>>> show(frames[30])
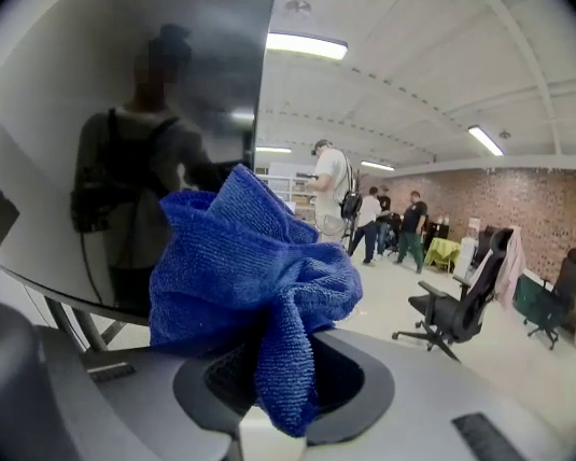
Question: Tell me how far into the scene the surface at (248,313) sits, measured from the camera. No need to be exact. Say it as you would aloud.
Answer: Nine centimetres.

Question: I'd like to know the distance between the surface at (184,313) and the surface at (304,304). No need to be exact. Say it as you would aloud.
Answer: Seven centimetres.

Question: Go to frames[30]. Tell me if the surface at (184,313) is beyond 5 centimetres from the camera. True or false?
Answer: True.

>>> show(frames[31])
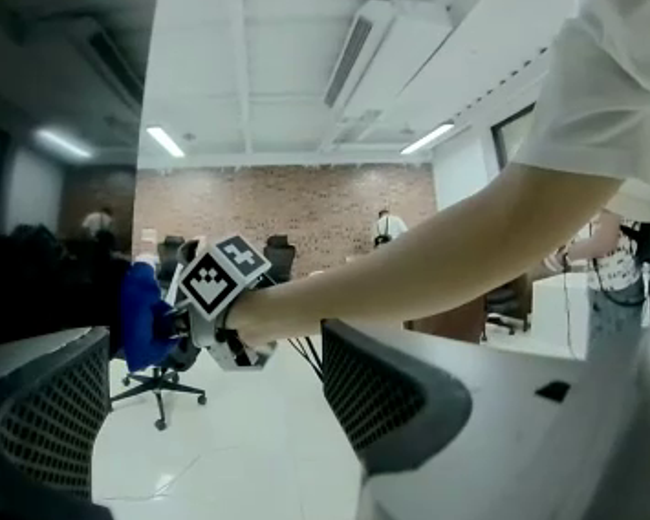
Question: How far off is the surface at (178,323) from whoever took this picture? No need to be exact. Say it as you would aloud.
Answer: Thirty-six centimetres.

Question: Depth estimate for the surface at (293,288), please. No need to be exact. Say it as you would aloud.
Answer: Thirty-four centimetres.

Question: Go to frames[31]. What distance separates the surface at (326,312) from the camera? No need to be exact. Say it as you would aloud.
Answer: Thirty-two centimetres.

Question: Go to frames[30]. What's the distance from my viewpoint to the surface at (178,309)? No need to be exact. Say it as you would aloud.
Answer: Eight centimetres.

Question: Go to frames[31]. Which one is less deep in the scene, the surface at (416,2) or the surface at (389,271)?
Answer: The surface at (389,271).

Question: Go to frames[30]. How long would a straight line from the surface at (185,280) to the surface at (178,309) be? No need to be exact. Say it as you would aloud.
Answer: Two centimetres.

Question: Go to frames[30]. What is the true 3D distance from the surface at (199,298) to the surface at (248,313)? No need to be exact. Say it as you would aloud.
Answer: Three centimetres.

